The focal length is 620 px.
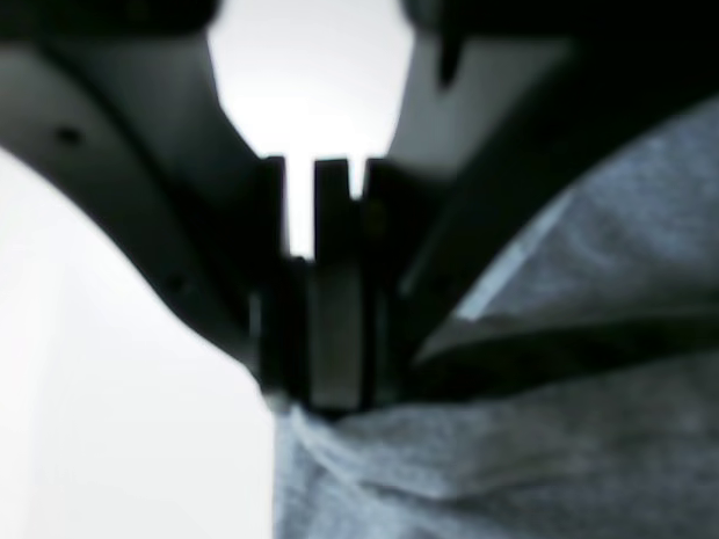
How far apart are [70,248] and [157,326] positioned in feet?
0.217

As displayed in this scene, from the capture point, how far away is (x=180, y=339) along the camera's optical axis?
0.924ft

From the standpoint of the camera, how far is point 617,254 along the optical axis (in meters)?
0.182

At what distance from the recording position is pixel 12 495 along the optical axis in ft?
1.208

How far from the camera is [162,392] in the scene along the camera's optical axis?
29.2cm

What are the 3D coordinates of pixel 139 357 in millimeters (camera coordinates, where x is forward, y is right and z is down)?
(296, -108, 43)

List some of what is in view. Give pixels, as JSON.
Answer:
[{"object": "cloth", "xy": [668, 494]}]

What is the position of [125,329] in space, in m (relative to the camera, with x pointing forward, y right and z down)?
(0.298, -0.115, 0.030)

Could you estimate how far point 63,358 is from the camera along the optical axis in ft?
1.065

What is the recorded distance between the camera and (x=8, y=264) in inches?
13.16

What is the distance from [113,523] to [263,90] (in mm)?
245

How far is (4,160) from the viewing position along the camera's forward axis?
0.321 meters

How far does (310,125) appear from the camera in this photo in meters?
0.234

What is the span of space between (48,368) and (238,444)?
133mm
